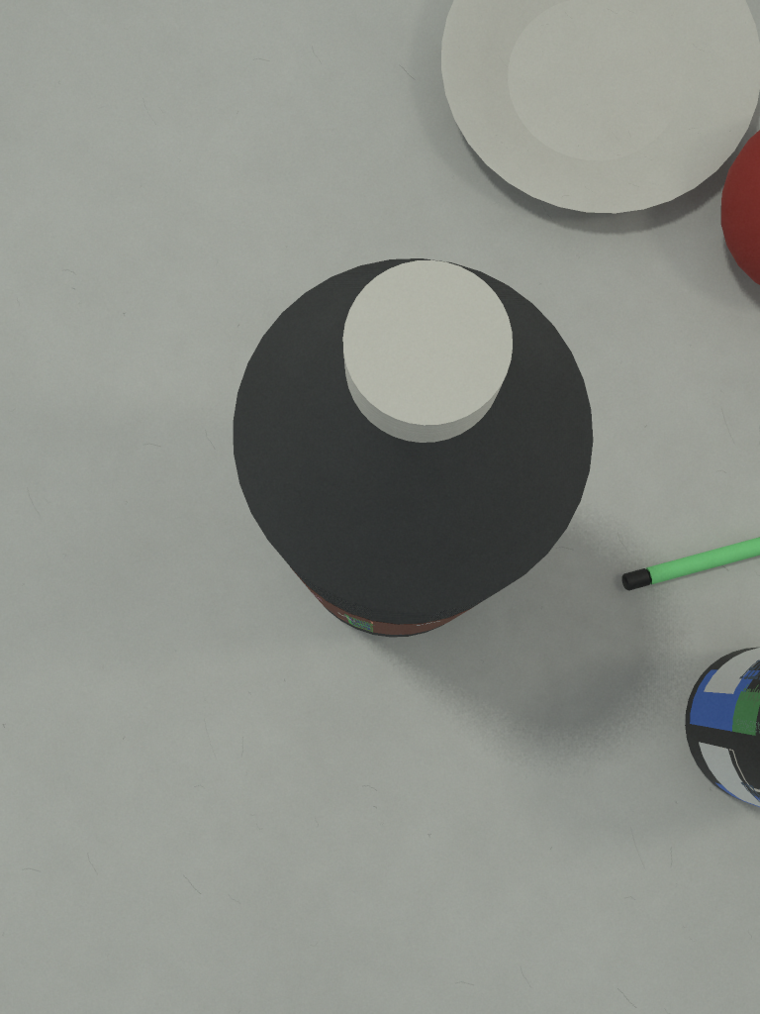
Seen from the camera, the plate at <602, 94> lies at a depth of 53.7 cm.
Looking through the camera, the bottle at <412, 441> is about 21.7 cm away.
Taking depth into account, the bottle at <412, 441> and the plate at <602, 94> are 37.9 cm apart.
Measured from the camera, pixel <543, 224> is 53.2 cm away.
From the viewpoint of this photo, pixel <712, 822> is 49.6 cm away.
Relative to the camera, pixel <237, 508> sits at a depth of 51.3 cm.
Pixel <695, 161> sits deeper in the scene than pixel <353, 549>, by 26.1 cm.
